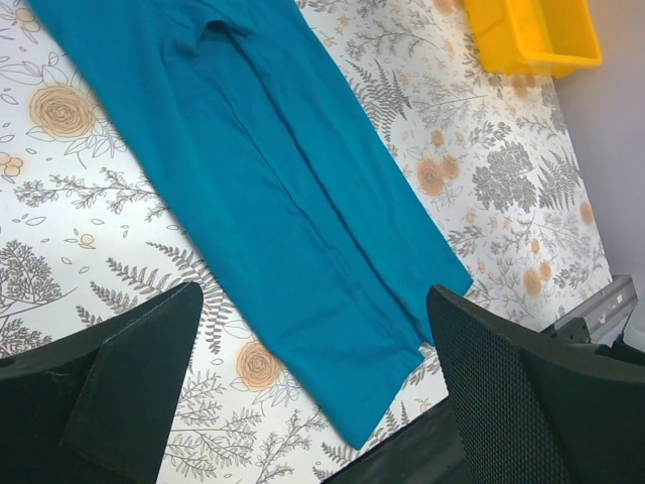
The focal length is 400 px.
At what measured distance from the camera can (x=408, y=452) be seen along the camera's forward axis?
15.11 inches

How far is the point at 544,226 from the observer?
57.8 cm

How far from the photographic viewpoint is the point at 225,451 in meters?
0.30

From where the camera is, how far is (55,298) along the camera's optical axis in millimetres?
257

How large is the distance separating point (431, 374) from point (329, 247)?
0.18 metres

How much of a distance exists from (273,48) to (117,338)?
0.35m

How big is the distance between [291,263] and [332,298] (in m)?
0.05

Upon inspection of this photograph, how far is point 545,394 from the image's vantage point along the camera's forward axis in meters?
0.07

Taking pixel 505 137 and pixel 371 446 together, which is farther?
pixel 505 137

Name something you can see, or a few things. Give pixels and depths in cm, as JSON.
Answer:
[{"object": "strip", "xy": [271, 202], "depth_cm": 34.7}]

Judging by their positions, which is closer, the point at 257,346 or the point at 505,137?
the point at 257,346

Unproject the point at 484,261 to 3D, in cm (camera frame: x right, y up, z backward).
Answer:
(21.2, -2.0, -49.1)

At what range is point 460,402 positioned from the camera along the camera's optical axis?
0.12m

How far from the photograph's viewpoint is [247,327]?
1.054 ft

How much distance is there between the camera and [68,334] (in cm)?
25.7

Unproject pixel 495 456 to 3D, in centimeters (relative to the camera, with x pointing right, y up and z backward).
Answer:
(4.3, -5.0, -9.2)

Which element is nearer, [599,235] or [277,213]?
[277,213]

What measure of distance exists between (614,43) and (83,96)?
0.76 meters
